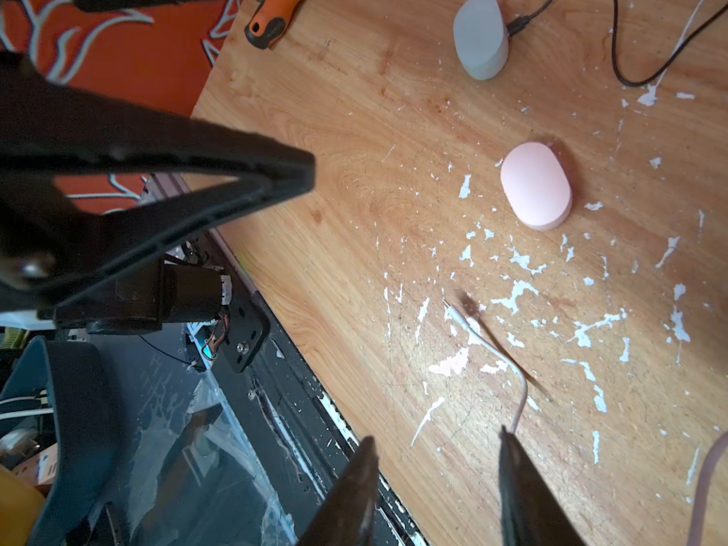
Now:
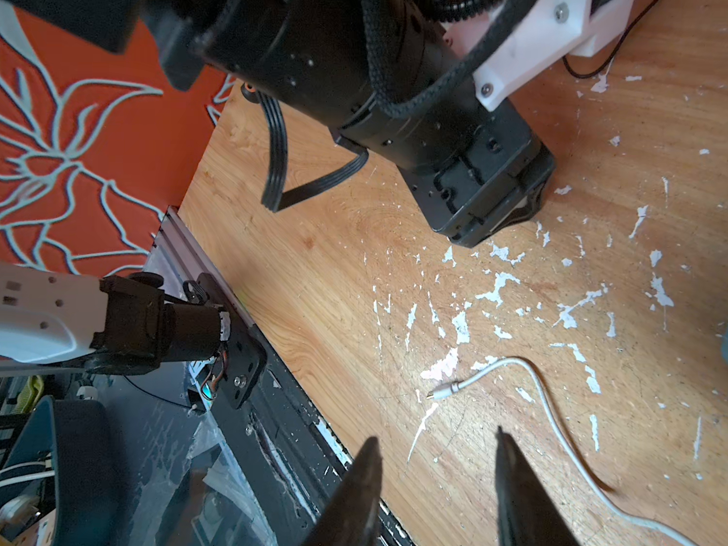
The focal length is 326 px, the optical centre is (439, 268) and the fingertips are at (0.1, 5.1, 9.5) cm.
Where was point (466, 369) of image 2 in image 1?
[475, 370]
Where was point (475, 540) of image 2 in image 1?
[471, 525]
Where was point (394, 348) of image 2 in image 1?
[404, 338]
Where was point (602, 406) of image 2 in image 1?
[606, 424]
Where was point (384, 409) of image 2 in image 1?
[390, 395]
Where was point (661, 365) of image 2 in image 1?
[669, 395]
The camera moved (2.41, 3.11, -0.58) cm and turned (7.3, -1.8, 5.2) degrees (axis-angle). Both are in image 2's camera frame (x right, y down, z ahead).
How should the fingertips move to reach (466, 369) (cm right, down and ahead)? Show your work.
Same point in image 1: (475, 370)
Lens distortion: small
Corrected for the turn = (475, 370) rotated by (-7.3, 1.8, -5.2) degrees = (499, 414)
Parallax in y = 414 − 369 = 45 px
Pixels from centre = 414 − 268 = 146 px
Depth = (focal length × move down − pixels from centre × move ahead) ÷ parallax = (326 × 3.11 − 146 × (-0.58)) ÷ 45 = (1013.86 − (-84.68)) ÷ 45 = 1098.54 ÷ 45 = 24.4 cm
Right of the camera ≈ 2.0 cm
Down from the camera ≈ 7.2 cm
From the fingertips = (right, down, depth) − fingertips = (2.0, 7.2, 24.4) − (0.1, 5.1, 9.5) = (1.9, 2.1, 14.9) cm
Between the fingers? no
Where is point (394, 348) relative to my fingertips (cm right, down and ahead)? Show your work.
Same point in image 1: (404, 338)
Lens distortion: small
Corrected for the turn = (404, 338) rotated by (-7.3, 1.8, -5.2) degrees = (422, 385)
Parallax in y = 385 − 348 = 37 px
Pixels from centre = 385 − 268 = 117 px
Depth = (focal length × move down − pixels from centre × move ahead) ÷ parallax = (326 × 3.11 − 117 × (-0.58)) ÷ 37 = (1013.86 − (-67.86)) ÷ 37 = 1081.72 ÷ 37 = 29.2 cm
Right of the camera ≈ -4.0 cm
Down from the camera ≈ 6.7 cm
From the fingertips = (right, down, depth) − fingertips = (-4.0, 6.7, 29.2) − (0.1, 5.1, 9.5) = (-4.1, 1.6, 19.7) cm
Between the fingers? no
